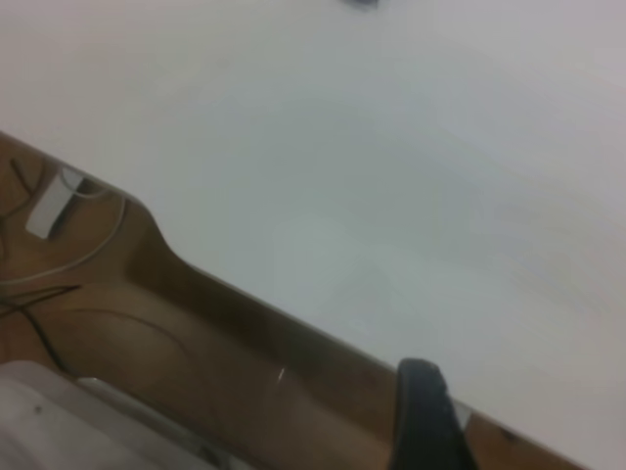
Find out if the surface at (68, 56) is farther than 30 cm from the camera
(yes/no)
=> yes
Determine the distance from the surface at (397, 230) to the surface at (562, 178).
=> Estimated: 11.2 cm.
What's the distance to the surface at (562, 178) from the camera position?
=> Maybe 39.0 cm.
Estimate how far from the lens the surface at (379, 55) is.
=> I'd say 43.2 cm.
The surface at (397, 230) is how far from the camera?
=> Roughly 39.2 cm from the viewpoint.
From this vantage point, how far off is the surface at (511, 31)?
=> About 42.5 cm.
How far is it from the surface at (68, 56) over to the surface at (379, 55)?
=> Looks like 23.4 cm.
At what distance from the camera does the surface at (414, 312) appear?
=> Maybe 37.5 cm.
